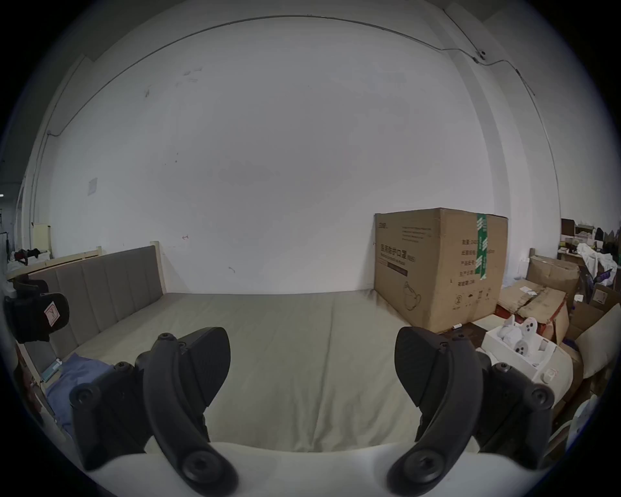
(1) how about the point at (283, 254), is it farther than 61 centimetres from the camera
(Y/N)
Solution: Y.
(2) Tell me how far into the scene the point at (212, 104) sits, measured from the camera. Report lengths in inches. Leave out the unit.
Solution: 36.6
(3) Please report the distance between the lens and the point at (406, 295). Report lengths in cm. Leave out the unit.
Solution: 75.9
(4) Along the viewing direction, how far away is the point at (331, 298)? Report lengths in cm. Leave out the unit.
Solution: 103.4
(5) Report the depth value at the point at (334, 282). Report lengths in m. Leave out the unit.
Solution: 1.162
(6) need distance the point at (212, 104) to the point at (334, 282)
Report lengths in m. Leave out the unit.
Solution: 1.553
